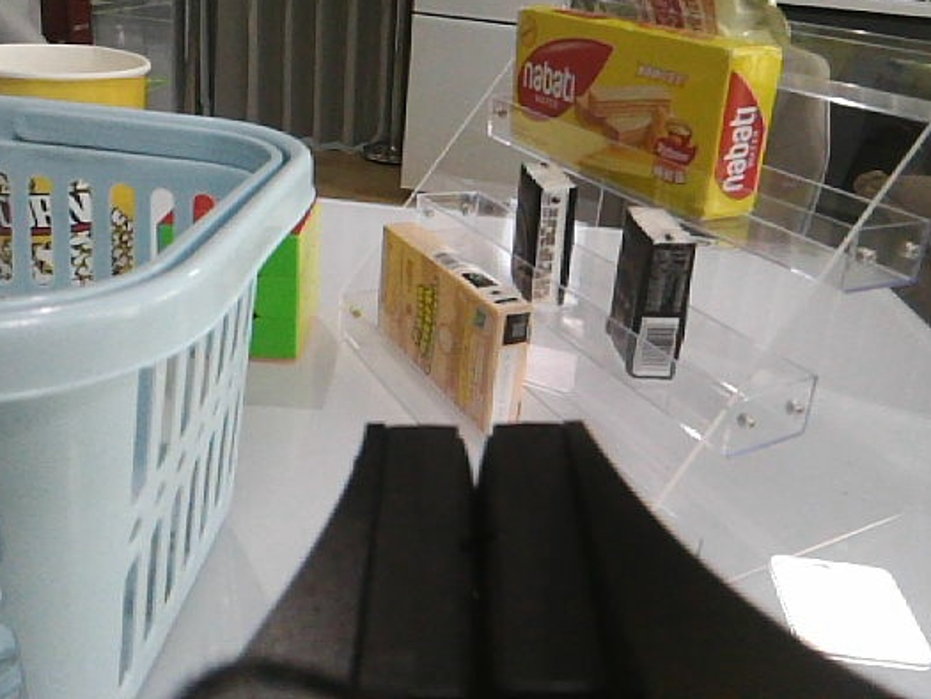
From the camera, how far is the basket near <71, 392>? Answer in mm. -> 222 millimeters.
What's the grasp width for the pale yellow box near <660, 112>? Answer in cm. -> 9 centimeters.
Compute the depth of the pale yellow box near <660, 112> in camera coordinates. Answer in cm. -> 48 centimeters.
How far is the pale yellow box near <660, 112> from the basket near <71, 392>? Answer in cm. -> 35 centimeters.
